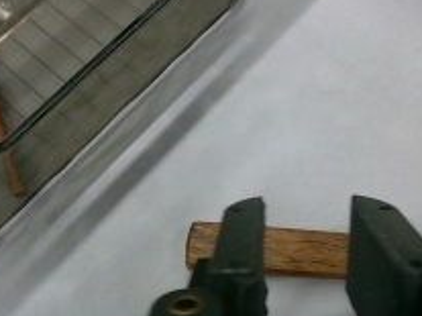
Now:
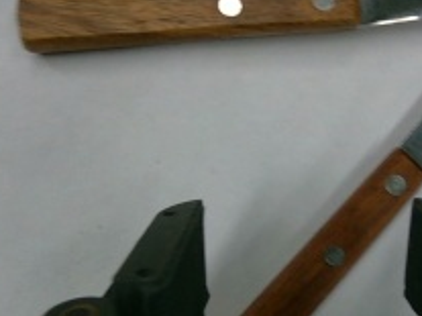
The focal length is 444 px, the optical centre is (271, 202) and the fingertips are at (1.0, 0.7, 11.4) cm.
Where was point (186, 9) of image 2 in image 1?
[338, 254]
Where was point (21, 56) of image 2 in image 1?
[179, 271]
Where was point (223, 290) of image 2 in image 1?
out of view
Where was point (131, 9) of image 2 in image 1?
[289, 248]
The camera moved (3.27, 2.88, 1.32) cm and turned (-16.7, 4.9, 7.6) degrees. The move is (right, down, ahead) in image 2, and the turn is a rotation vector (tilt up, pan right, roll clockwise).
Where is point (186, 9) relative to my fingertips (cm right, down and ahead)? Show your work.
In image 1: (338, 254)
Lens distortion: small
With the camera's turn undone = (338, 254) rotated by (16.7, -4.9, -7.6) degrees = (298, 117)
Shift in x = 298 - 186 = 112 px
Pixels from centre = 298 - 271 = 27 px
Depth = (focal length · move right - pixels from centre · move ahead) / shift = (444 · 3.27 - 27 · 1.32) / 112 = (1451.88 - 35.64) / 112 = 1416.24 / 112 = 12.6 cm
Right of the camera = (x - centre x) · depth / focal length = (186 - 271) · 12.6 / 444 = -2.4 cm
Down from the camera = (y - centre y) · depth / focal length = (9 - 202) · 12.6 / 444 = -5.5 cm
Offset = (right, down, depth) - fingertips = (-2.4, -5.5, 12.6) - (1.0, 0.7, 11.4) = (-3.4, -6.2, 1.2) cm
Between the fingers? no
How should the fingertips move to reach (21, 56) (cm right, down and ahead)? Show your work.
In image 1: (179, 271)
Lens distortion: small
With the camera's turn undone = (179, 271) rotated by (16.7, -4.9, -7.6) degrees = (141, 155)
Shift in x = 141 - 21 = 120 px
Pixels from centre = 141 - 271 = -130 px
Depth = (focal length · move right - pixels from centre · move ahead) / shift = (444 · 3.27 - (-130) · 1.32) / 120 = (1451.88 - (-171.6)) / 120 = 1623.48 / 120 = 13.5 cm
Right of the camera = (x - centre x) · depth / focal length = (21 - 271) · 13.5 / 444 = -7.6 cm
Down from the camera = (y - centre y) · depth / focal length = (56 - 202) · 13.5 / 444 = -4.4 cm
Offset = (right, down, depth) - fingertips = (-7.6, -4.4, 13.5) - (1.0, 0.7, 11.4) = (-8.6, -5.1, 2.1) cm
Between the fingers? no
